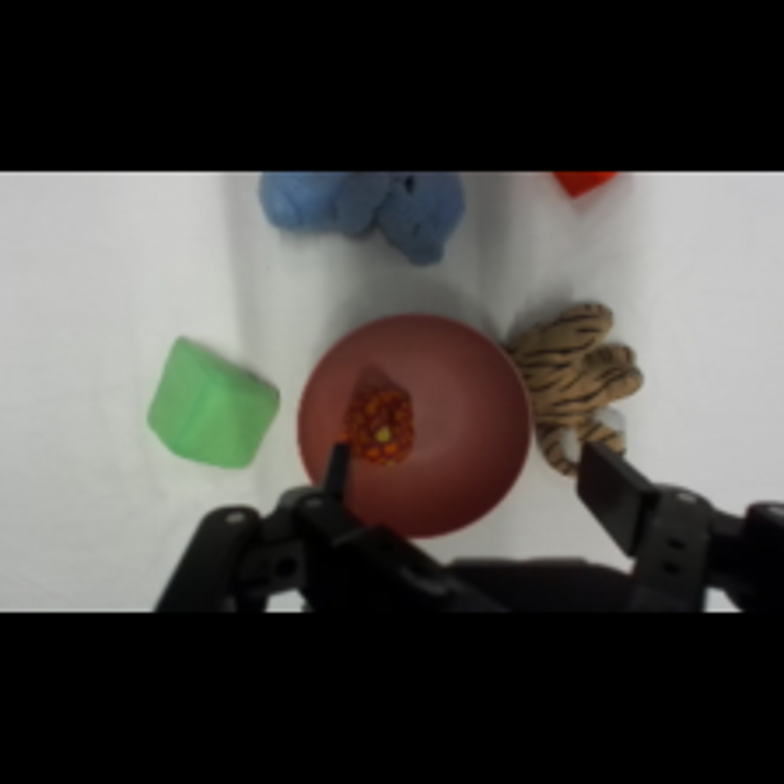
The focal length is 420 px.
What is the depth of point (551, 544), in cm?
39.9
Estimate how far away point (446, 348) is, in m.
0.339
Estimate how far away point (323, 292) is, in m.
0.355
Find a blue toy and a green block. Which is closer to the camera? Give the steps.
Blue toy: pixel (418, 215), depth ≈ 29.7 cm
Green block: pixel (208, 411), depth ≈ 32.7 cm
Compare the depths: 29.7 < 32.7
Answer: blue toy
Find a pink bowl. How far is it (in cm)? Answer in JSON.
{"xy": [470, 411], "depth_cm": 36.2}
